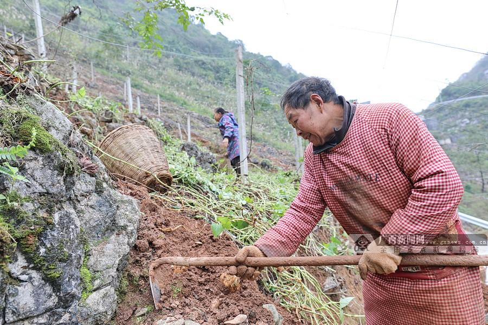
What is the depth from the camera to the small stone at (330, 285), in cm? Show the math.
Opposite edges: (330, 276), (330, 293)
Actual size across the line of sight: about 14.7 cm
Size in pixels = 293 - 276 = 17 px
Focal length: about 300 px
Distance from the camera = focal length * actual size / size in pixels = 300 * 14.7 / 17 = 259.4 cm
